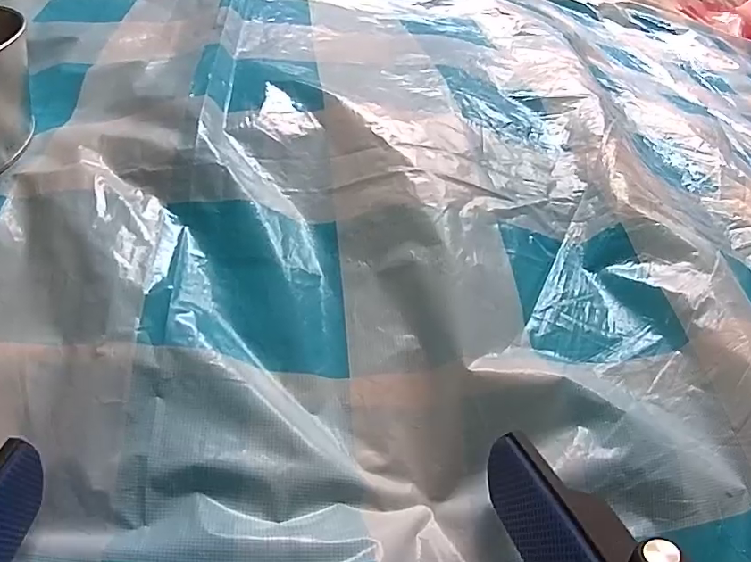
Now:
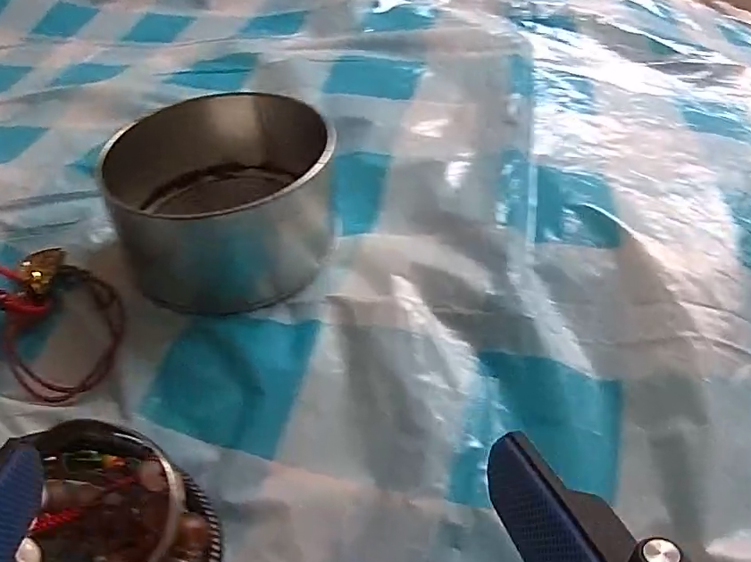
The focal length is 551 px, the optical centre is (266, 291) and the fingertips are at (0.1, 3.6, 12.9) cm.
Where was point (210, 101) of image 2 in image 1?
out of view
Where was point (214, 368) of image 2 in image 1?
out of view
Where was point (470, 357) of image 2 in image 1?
[159, 208]
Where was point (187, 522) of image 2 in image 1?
out of view
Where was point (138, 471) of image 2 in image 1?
out of view
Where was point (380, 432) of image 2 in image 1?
[64, 288]
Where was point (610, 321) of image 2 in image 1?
[319, 173]
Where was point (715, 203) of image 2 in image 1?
[434, 78]
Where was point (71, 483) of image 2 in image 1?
out of view
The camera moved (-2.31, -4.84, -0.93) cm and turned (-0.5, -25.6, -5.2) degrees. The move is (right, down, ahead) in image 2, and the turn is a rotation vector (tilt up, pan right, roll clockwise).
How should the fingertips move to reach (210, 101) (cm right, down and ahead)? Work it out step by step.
Match in image 1: out of view, so can't triangulate
Depth ≈ 25.4 cm
Right of the camera ≈ -2.7 cm
Down from the camera ≈ -9.2 cm
From the fingertips = (right, down, depth) - fingertips = (-2.7, -9.2, 25.4) - (0.1, 3.6, 12.9) = (-2.8, -12.8, 12.5) cm
Would the fingertips close on that exact spot? no
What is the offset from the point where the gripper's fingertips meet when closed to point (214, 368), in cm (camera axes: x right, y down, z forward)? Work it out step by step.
Match in image 1: out of view, so can't triangulate
Depth ≈ 19.9 cm
Right of the camera = (x - centre x) * depth / focal length = (214 - 266) * 19.9 / 551 = -1.9 cm
Down from the camera = (y - centre y) * depth / focal length = (368 - 291) * 19.9 / 551 = 2.8 cm
From the fingertips = (right, down, depth) - fingertips = (-1.9, 2.8, 19.9) - (0.1, 3.6, 12.9) = (-2.0, -0.8, 7.0) cm
Would the fingertips close on that exact spot? no
